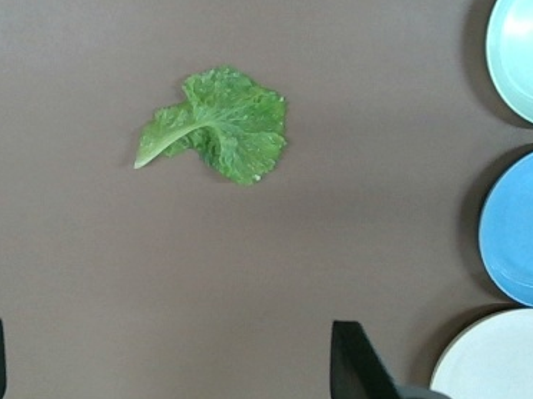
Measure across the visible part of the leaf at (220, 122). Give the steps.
True size ≈ 14.0 cm
Edge pixels: (155, 113), (283, 132)
Apparent size = √((283 - 155)² + (132 - 113)²) = 129 px
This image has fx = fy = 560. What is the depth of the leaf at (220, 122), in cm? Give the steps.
Depth = focal length × true size / apparent size = 560 × 14.0 / 129 = 60.8 cm
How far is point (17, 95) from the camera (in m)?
0.60
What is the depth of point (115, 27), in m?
0.59
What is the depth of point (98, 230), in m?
0.63
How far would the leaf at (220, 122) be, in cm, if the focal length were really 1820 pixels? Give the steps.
Depth = focal length × true size / apparent size = 1820 × 14.0 / 129 = 197.5 cm
